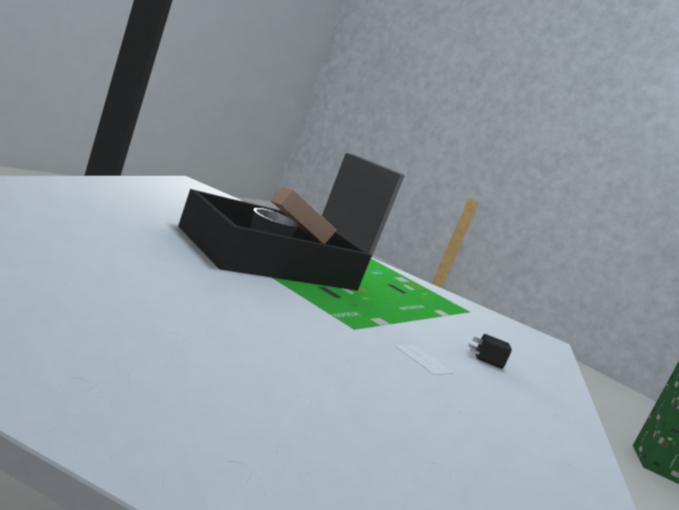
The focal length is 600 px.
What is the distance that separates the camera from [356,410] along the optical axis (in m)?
0.680

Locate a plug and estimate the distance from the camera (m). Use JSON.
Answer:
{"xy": [491, 350], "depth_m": 1.015}

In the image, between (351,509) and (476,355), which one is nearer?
(351,509)

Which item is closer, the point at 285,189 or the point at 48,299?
the point at 48,299

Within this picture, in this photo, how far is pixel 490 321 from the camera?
1323 mm

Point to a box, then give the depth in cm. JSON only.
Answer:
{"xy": [303, 215], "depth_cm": 109.5}

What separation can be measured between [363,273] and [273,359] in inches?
17.70

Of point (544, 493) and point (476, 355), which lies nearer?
point (544, 493)

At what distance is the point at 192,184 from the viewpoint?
1535 millimetres

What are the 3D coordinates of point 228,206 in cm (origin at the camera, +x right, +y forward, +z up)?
(-21.2, 115.0, 9.3)

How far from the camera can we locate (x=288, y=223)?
114.6 cm

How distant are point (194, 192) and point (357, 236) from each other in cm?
192.5

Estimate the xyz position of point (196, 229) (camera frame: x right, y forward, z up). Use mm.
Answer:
(-252, 1057, 44)

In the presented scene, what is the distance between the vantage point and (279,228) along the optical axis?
1.077 m

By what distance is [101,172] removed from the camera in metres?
2.142

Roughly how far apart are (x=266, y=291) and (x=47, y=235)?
327 millimetres

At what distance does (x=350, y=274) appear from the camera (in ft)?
3.710

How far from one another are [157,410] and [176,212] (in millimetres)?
731

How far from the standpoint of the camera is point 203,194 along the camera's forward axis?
43.74 inches
